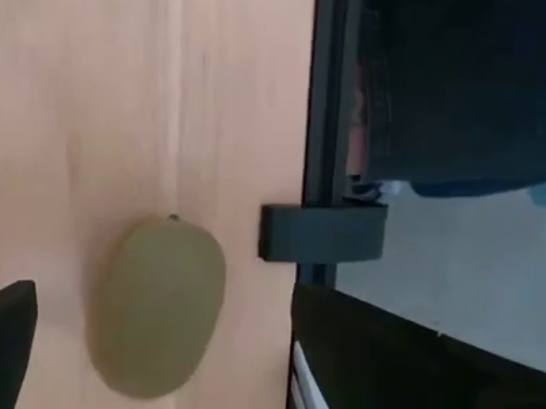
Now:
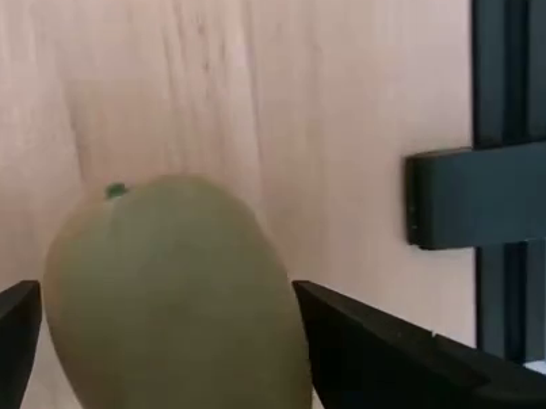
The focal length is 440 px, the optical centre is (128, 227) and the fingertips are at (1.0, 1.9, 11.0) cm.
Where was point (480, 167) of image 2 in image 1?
[307, 219]
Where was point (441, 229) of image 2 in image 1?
[277, 250]
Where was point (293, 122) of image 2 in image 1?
[200, 180]
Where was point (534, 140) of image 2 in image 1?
[334, 206]
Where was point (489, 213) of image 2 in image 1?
[305, 244]
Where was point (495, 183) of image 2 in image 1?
[310, 228]
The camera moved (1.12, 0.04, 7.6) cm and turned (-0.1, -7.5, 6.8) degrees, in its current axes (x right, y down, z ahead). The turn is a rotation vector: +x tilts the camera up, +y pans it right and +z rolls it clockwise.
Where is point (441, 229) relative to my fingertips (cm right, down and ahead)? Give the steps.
Match in image 1: (277, 250)
Lens distortion: small
Corrected for the turn = (277, 250) rotated by (0.1, 7.5, -6.8) degrees = (346, 228)
Shift in x = 346 - 441 = -95 px
Pixels from centre = 346 - 128 = 218 px
Depth = (focal length * move right - pixels from centre * move ahead) / shift = (440 * 1.12 - 218 * 7.6) / (-95) = (492.8 - 1656.8) / (-95) = -1164 / (-95) = 12.3 cm
Right of the camera: about 8.9 cm
Down from the camera: about 0.1 cm
From the fingertips = (right, down, depth) - fingertips = (8.9, 0.1, 12.3) - (1.0, 1.9, 11.0) = (7.9, -1.8, 1.3) cm
Would closing now pinch that exact spot? no
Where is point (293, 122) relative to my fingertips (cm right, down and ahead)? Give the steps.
Match in image 1: (200, 180)
Lens distortion: small
Corrected for the turn = (200, 180) rotated by (0.1, 7.5, -6.8) degrees = (254, 166)
Shift in y = 166 - 122 = 44 px
Pixels from centre = 166 - 227 = -61 px
Depth = (focal length * move down - pixels from centre * move ahead) / shift = (440 * 0.04 - (-61) * 7.6) / 44 = (17.6 - (-463.6)) / 44 = 481.2 / 44 = 10.9 cm
Right of the camera = (x - centre x) * depth / focal length = (293 - 128) * 10.9 / 440 = 4.1 cm
Down from the camera = (y - centre y) * depth / focal length = (122 - 227) * 10.9 / 440 = -2.6 cm
From the fingertips = (right, down, depth) - fingertips = (4.1, -2.6, 10.9) - (1.0, 1.9, 11.0) = (3.1, -4.5, -0.1) cm
Would closing now pinch that exact spot? no
